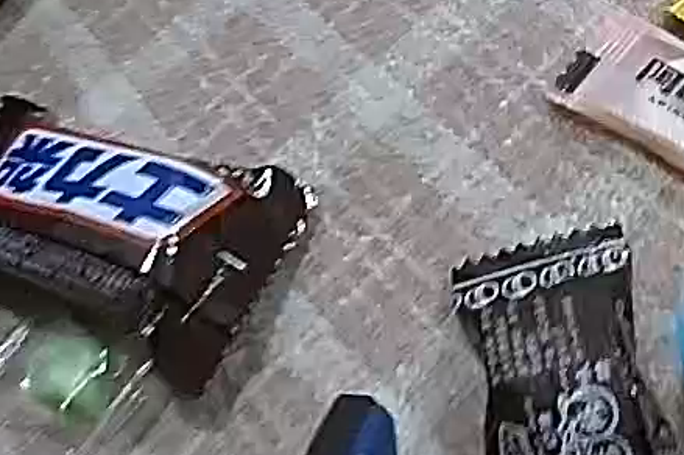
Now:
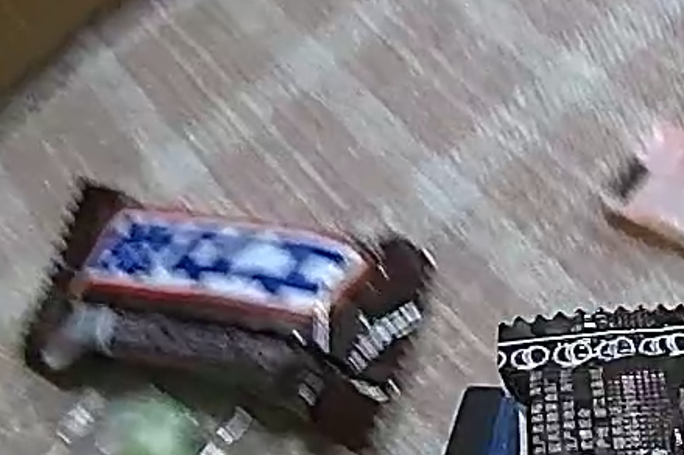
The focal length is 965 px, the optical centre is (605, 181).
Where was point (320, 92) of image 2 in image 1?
[256, 9]
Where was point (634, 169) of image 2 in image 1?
[582, 59]
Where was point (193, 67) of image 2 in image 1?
out of view
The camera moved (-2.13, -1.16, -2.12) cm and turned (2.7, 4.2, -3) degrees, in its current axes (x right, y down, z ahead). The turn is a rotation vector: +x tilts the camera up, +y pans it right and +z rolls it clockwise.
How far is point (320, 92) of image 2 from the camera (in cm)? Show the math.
Same point in image 1: (256, 9)
Lens distortion: too large to triangulate
Estimated depth ~ 20.5 cm
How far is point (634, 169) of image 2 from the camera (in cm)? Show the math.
Same point in image 1: (582, 59)
Lens distortion: small
With the camera's turn undone = (582, 59) rotated by (-2.7, -4.2, 3) degrees = (517, 102)
Shift in x = 517 - 634 = -117 px
Pixels from centre = 517 - 605 = -88 px
Depth = (focal length * move right - pixels from centre * move ahead) / shift = (965 * (-2.13) - (-88) * (-2.12)) / (-117) = (-2055.45 - 186.56) / (-117) = -2242.01 / (-117) = 19.2 cm
